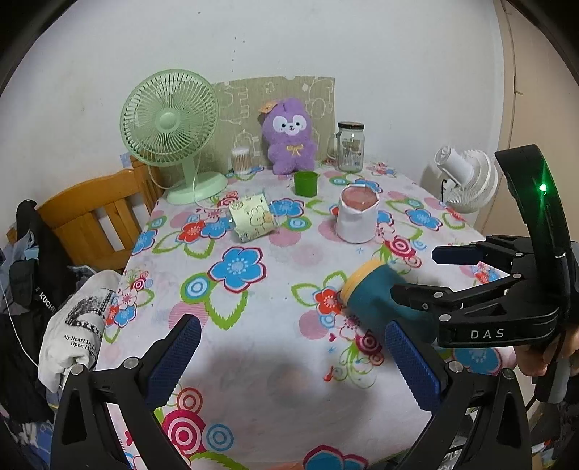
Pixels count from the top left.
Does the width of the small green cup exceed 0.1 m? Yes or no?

no

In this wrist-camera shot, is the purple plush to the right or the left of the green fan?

right

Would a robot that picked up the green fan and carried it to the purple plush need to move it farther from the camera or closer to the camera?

farther

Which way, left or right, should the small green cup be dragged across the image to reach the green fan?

left

